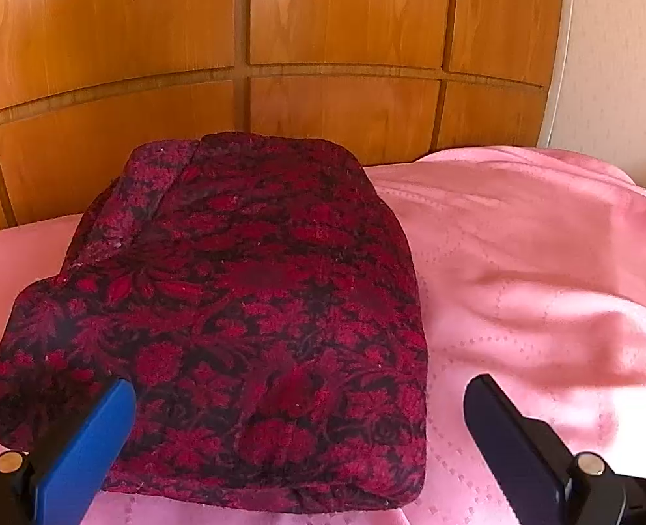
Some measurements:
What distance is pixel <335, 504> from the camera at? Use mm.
163 mm.
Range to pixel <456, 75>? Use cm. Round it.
63 cm.
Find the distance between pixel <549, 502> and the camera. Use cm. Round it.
6 cm.
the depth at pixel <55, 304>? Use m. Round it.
0.15 m.
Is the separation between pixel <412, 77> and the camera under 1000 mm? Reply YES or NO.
YES.
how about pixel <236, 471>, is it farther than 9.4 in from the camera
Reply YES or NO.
NO.
